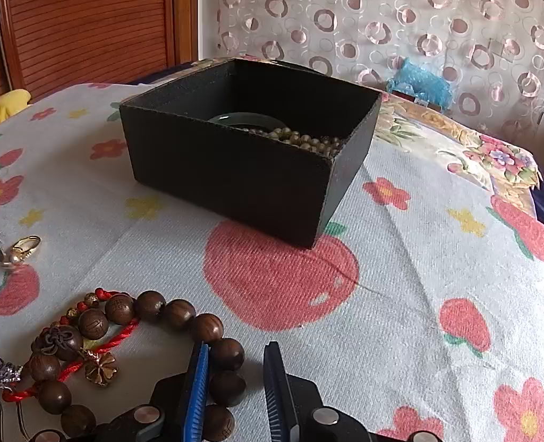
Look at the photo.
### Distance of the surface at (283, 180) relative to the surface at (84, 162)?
17.3 cm

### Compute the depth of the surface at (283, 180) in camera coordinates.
15.2 cm

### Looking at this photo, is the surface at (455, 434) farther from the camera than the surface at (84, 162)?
no

